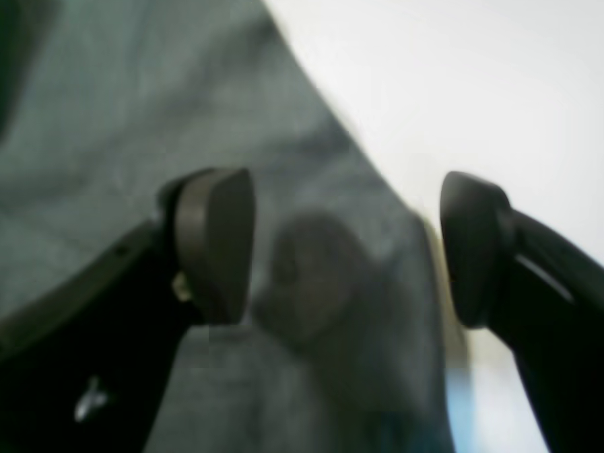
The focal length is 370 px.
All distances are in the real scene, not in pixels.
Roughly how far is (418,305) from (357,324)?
0.022 m

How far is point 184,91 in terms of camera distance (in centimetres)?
14.8

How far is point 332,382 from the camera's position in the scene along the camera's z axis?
0.126 meters

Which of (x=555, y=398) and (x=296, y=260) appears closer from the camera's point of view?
(x=555, y=398)

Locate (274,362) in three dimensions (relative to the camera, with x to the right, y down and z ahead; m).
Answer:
(-0.009, 0.048, 0.132)

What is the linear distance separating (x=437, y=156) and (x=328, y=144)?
0.130 ft

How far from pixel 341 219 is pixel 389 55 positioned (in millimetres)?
64

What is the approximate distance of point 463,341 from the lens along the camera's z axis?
11.9 centimetres

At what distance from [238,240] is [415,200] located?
2.59 inches

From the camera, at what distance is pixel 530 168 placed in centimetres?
11.9

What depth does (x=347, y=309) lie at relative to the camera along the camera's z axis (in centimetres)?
12.7

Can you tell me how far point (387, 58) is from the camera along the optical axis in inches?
5.30

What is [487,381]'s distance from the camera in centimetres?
11.7

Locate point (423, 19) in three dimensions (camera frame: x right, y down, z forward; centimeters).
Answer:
(4.6, -7.7, 13.3)

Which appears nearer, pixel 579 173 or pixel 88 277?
pixel 88 277

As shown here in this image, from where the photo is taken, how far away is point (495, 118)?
124 mm

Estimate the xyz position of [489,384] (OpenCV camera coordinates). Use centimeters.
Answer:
(6.2, 5.2, 11.6)

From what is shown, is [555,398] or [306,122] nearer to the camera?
[555,398]

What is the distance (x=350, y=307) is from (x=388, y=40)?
9.9 centimetres

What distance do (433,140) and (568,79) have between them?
0.167ft

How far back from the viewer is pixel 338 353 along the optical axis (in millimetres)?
126
